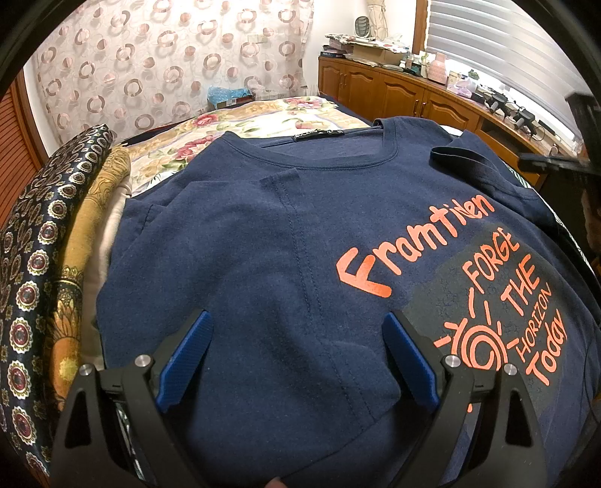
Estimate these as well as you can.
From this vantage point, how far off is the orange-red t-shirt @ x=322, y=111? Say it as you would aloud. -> not visible
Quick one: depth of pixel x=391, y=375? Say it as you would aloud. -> nine centimetres
